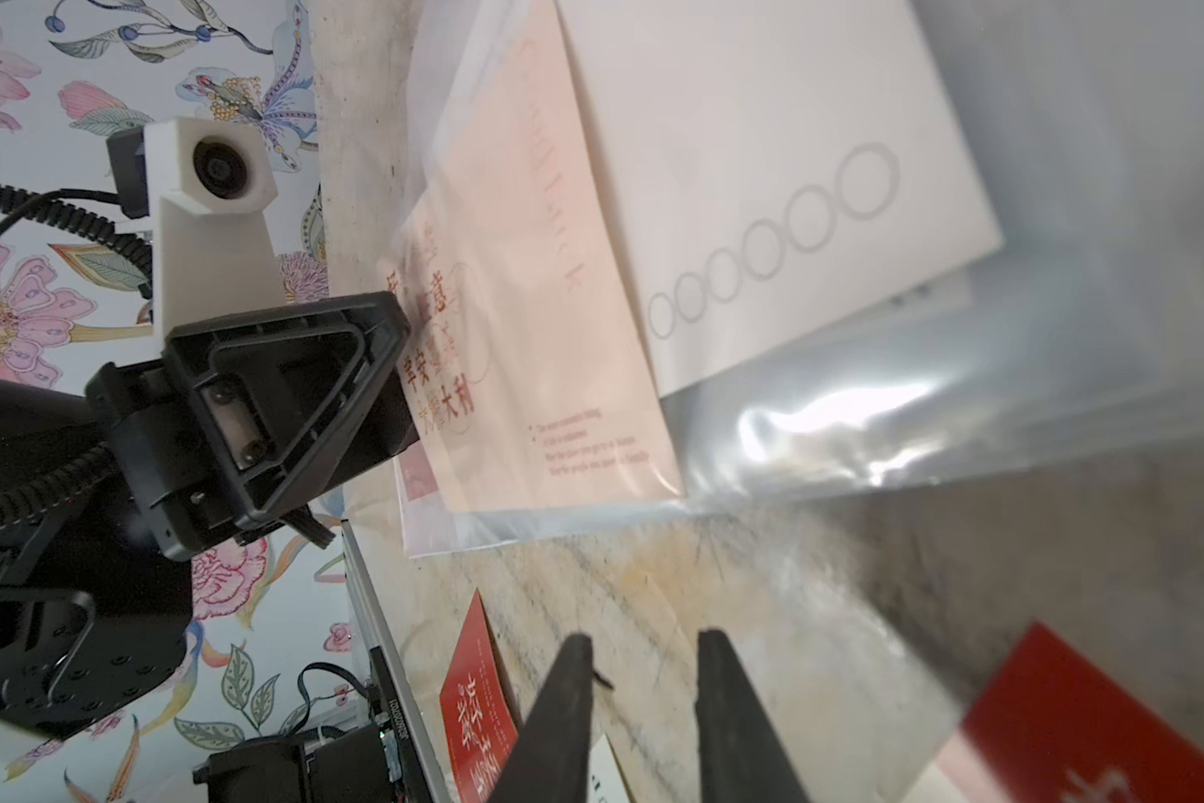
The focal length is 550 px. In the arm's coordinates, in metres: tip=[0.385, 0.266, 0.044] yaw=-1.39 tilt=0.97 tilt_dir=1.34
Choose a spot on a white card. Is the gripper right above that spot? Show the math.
White card: pixel (789, 178)
Where the gripper would land: (765, 611)
Offset right in the image ~ 0.018 m
Offset up in the image ~ 0.076 m
Image right, in the arm's axes = (cos(yaw), sin(yaw)) = (cos(-1.39), sin(-1.39)) = (0.180, -0.984)
Image up, in the arm's axes = (-sin(yaw), cos(yaw)) = (0.984, 0.180)
Move = offset right * image right + offset up * image up = 0.018 * (0.180, -0.984) + 0.076 * (0.984, 0.180) = (0.078, -0.004) m
New position = tip + move = (0.385, 0.266) + (0.078, -0.004) = (0.463, 0.262) m
Distance to move = sqrt(0.078**2 + (-0.004)**2) = 0.078 m
Lined up (within 0.02 m)? 0.078 >= 0.02, so no
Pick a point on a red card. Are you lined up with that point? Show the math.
Red card: pixel (1096, 791)
Where the gripper would land: (765, 611)
Offset right in the image ~ 0.053 m
Offset up in the image ~ 0.002 m
Image right, in the arm's axes = (cos(yaw), sin(yaw)) = (cos(-1.39), sin(-1.39)) = (0.180, -0.984)
Image up, in the arm's axes = (-sin(yaw), cos(yaw)) = (0.984, 0.180)
Move = offset right * image right + offset up * image up = 0.053 * (0.180, -0.984) + 0.002 * (0.984, 0.180) = (0.012, -0.052) m
New position = tip + move = (0.385, 0.266) + (0.012, -0.052) = (0.397, 0.214) m
Distance to move = sqrt(0.012**2 + (-0.052)**2) = 0.053 m
Lined up (within 0.02 m)? 0.053 >= 0.02, so no
